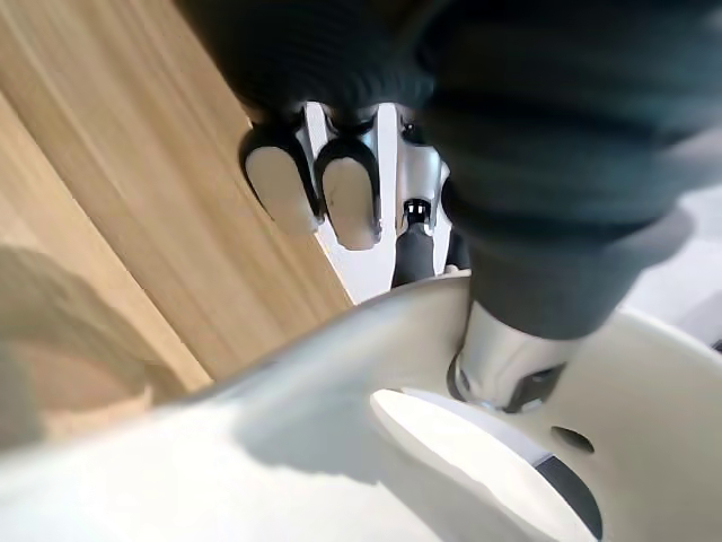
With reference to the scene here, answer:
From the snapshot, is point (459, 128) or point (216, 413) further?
point (216, 413)

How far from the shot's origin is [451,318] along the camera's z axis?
3.23 inches

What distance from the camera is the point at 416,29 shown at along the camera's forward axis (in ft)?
0.163

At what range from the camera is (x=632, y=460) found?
0.062 m

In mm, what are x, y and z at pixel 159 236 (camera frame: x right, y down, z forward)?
(-67, -14, 109)

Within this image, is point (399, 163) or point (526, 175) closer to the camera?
point (526, 175)

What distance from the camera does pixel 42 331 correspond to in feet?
0.323

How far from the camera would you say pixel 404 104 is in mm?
65

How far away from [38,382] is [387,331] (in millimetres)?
102

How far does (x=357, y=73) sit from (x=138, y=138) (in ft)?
0.256

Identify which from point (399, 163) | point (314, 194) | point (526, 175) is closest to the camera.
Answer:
point (526, 175)

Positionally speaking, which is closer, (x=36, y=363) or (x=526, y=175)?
(x=526, y=175)

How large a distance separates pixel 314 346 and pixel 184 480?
0.182 ft

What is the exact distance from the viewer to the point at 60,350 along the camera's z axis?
0.101 metres

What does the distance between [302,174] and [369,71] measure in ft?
0.125

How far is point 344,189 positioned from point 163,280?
6.8 centimetres

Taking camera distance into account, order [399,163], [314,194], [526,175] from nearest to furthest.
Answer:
[526,175] → [314,194] → [399,163]

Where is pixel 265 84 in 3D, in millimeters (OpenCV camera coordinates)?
(-21, -39, 68)

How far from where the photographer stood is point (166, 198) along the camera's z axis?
107 millimetres

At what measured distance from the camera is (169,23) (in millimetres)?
99

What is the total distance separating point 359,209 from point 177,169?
60 mm

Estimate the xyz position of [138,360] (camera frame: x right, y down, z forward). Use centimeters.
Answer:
(-7.6, 2.6, 11.2)

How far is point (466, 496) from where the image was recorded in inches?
4.88
